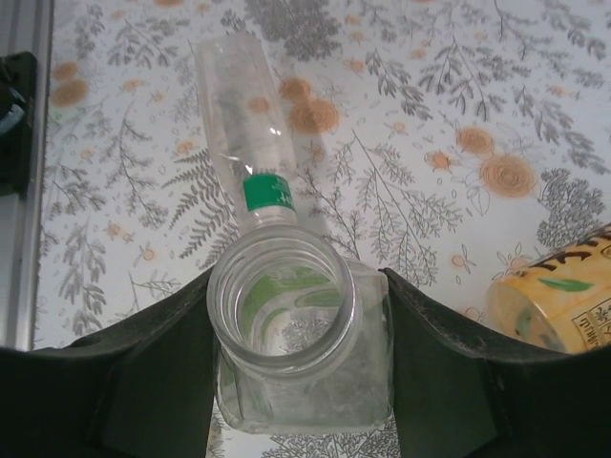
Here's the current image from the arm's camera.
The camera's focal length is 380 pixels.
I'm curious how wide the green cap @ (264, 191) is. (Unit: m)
About 0.031 m.
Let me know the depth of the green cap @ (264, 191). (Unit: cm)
About 24.9 cm.
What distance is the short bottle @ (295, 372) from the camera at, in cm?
About 11.2 cm.
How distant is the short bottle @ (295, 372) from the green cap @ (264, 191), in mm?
About 154 mm.
